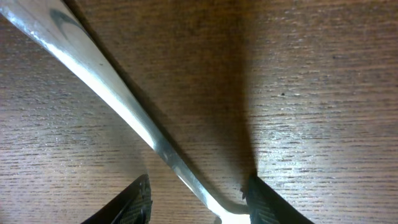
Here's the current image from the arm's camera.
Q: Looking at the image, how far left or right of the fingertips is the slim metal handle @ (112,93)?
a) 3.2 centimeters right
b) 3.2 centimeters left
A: b) 3.2 centimeters left
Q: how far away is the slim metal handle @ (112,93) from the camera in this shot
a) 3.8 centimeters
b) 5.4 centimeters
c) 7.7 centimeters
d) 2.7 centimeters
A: c) 7.7 centimeters
